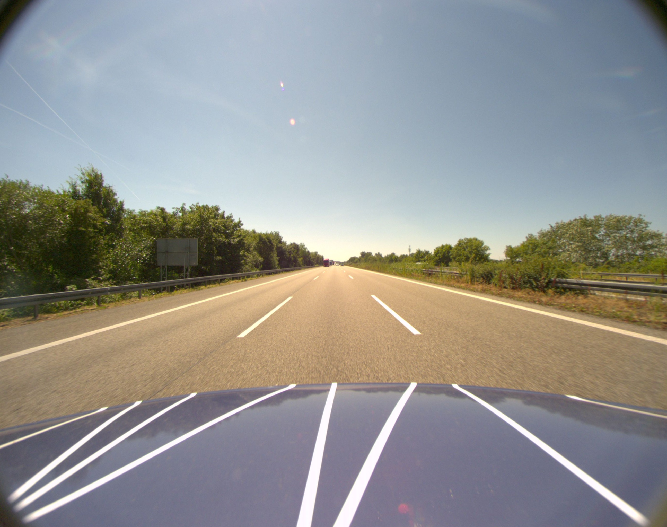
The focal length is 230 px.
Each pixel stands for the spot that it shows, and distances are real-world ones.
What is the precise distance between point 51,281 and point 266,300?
1093cm

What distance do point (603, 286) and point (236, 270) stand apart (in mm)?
36977

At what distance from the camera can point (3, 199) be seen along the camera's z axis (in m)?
9.04

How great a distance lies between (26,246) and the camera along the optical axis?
397 inches

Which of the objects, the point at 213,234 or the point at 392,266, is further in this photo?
the point at 392,266

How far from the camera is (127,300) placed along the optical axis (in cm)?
1285

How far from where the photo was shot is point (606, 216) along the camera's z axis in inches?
1380

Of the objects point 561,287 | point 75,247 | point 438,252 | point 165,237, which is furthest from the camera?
point 438,252

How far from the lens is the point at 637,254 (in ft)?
101

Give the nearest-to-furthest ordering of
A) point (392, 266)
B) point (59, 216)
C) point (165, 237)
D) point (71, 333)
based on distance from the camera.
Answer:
point (71, 333) → point (59, 216) → point (165, 237) → point (392, 266)

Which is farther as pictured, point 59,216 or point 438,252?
point 438,252

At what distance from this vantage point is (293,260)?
67617 mm

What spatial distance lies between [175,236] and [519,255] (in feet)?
171

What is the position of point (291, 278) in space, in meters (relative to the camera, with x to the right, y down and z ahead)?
(-4.92, 1.38, 26.94)

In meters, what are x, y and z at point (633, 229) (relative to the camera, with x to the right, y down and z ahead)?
(39.09, -4.78, 30.59)

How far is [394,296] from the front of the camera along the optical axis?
1092 centimetres

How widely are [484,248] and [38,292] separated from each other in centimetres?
6724

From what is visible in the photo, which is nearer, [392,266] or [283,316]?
[283,316]

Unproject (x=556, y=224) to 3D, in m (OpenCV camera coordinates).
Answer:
(38.25, -7.19, 40.31)

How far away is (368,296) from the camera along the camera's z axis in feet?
37.3

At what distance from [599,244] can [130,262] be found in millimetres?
53520

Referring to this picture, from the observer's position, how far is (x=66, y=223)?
10420 millimetres

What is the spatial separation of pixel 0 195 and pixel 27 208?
2682 millimetres
